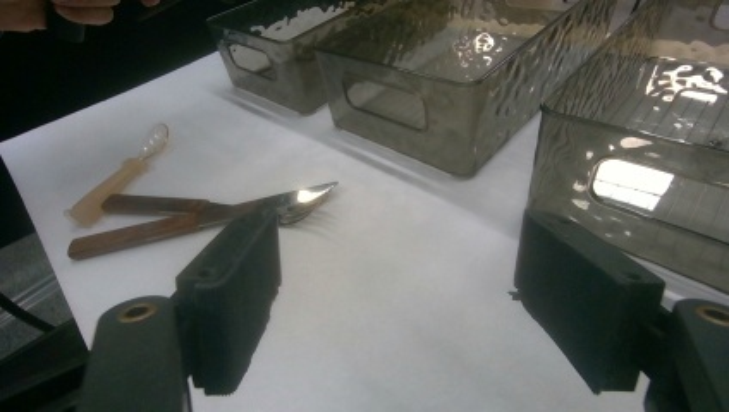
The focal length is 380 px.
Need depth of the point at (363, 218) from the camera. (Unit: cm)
26.3 centimetres

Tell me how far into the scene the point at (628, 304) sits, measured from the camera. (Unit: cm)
6.6 centimetres

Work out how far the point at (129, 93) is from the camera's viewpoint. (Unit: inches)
19.3 inches

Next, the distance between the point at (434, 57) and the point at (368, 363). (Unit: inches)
14.0 inches

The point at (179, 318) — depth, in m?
0.065 metres

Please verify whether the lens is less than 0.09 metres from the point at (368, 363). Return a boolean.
false

